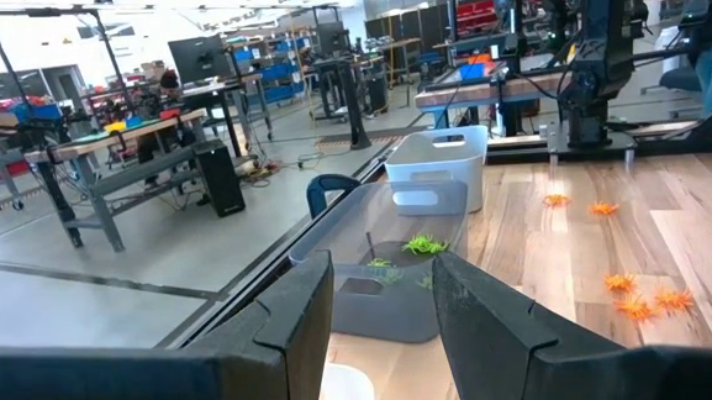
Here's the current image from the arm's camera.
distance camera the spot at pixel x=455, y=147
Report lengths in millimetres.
701 millimetres
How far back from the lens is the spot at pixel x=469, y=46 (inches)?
100.4 inches
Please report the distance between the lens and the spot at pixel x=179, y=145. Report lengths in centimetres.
356.3 centimetres
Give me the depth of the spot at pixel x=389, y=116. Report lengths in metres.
5.557 metres
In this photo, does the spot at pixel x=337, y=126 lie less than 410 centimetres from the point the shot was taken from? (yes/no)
No
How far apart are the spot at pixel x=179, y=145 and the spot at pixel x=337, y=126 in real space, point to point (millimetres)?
2367 millimetres
